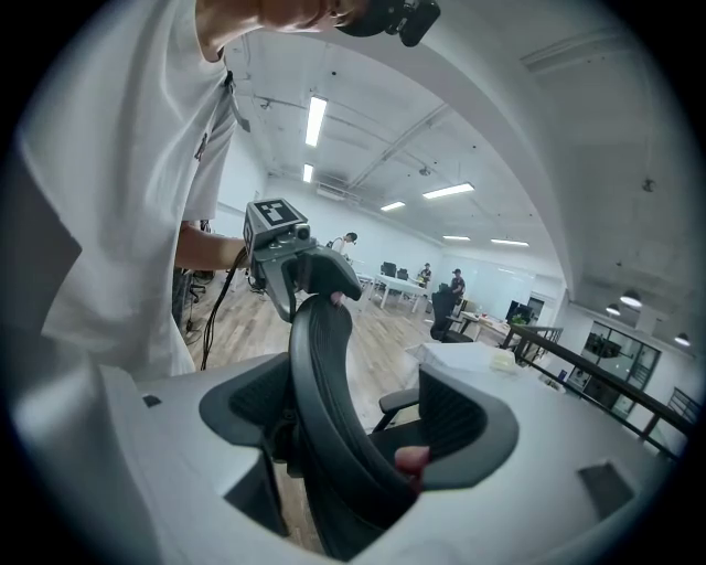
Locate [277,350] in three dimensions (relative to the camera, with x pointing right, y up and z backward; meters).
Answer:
(-0.749, -0.687, -1.479)

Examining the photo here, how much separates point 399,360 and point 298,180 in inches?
212.54

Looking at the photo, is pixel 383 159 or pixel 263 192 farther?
pixel 263 192

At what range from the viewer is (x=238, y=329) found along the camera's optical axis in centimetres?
155.5

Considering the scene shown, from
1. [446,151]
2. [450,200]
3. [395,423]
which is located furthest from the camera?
[450,200]

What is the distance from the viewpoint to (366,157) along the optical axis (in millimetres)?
3211

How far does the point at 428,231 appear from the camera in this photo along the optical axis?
223.19 inches

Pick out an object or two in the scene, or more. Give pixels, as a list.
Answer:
- backrest (321, 376)

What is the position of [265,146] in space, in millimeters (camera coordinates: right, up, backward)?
(-2012, 3031, -2921)

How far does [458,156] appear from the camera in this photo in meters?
2.33

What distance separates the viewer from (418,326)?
3291 mm

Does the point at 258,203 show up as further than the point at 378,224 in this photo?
No

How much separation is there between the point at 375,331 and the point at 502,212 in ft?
15.26

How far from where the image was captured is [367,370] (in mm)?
1638

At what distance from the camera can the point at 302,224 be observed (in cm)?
22.5

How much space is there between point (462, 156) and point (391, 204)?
214.4cm

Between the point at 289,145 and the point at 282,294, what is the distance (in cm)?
447.6

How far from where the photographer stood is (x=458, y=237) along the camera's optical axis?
5211 mm
